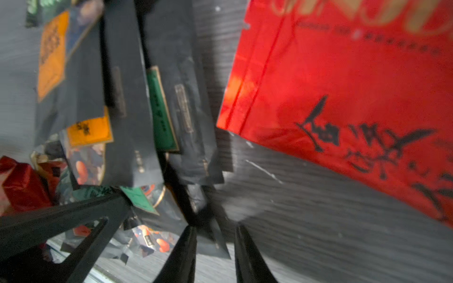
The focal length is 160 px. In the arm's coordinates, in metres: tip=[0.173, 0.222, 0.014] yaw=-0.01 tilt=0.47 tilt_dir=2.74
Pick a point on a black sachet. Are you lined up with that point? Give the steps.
Black sachet: at (216, 244)
Going straight down, the gripper lands at: (221, 232)
Gap right in the image ≈ -0.003 m
Gap up in the image ≈ -0.009 m
Image right, in the arm's axes = (cos(yaw), sin(yaw)) = (cos(-0.01), sin(-0.01)) = (1.000, -0.010)
Image up, in the arm's axes = (-sin(yaw), cos(yaw)) = (0.010, 1.000)
Move = gap right * image right + gap up * image up = -0.003 * (1.000, -0.010) + (-0.009) * (0.010, 1.000) = (-0.003, -0.009) m
New position = tip + move = (0.173, 0.222) + (-0.003, -0.009) = (0.170, 0.213) m
Length of the move = sqrt((-0.003)^2 + (-0.009)^2) = 0.009 m
Lined up (within 0.02 m)? 0.009 < 0.02, so yes
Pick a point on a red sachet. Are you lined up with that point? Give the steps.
Red sachet: at (343, 97)
Going straight down, the gripper lands at: (221, 232)
Gap right in the image ≈ 0.044 m
Gap up in the image ≈ 0.073 m
Image right, in the arm's axes = (cos(yaw), sin(yaw)) = (cos(-0.01), sin(-0.01)) = (1.000, -0.010)
Image up, in the arm's axes = (-sin(yaw), cos(yaw)) = (0.010, 1.000)
Move = gap right * image right + gap up * image up = 0.044 * (1.000, -0.010) + 0.073 * (0.010, 1.000) = (0.045, 0.073) m
New position = tip + move = (0.173, 0.222) + (0.045, 0.073) = (0.218, 0.295) m
Length of the move = sqrt(0.045^2 + 0.073^2) = 0.086 m
Lined up (within 0.02 m)? 0.086 >= 0.02, so no
